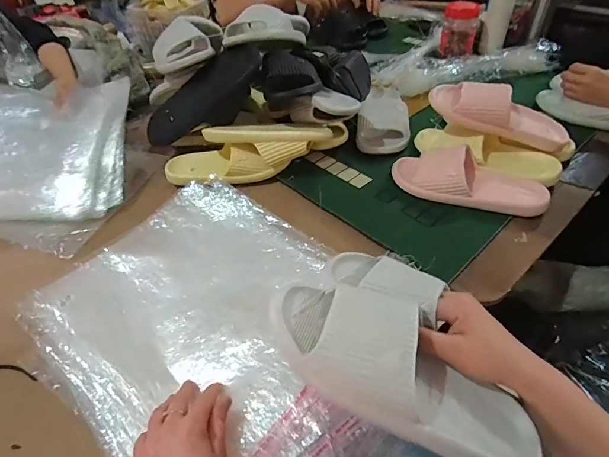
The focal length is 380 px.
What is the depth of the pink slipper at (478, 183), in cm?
66.6
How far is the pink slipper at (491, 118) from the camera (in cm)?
70.7
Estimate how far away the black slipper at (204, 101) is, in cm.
75.9
